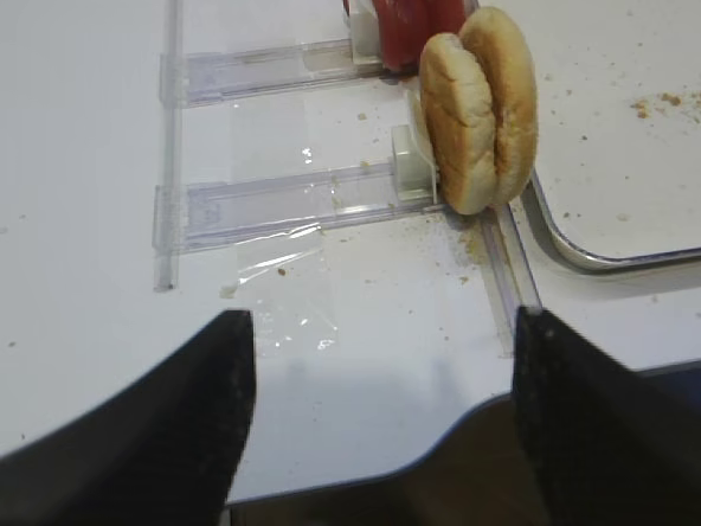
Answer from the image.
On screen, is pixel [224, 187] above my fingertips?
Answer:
Yes
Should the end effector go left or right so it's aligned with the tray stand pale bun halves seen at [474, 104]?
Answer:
Right
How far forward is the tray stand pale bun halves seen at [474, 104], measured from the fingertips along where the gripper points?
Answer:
Approx. 138 millimeters
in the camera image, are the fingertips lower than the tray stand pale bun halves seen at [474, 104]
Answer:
Yes
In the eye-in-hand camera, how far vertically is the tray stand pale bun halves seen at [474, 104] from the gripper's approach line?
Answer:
25 millimeters up
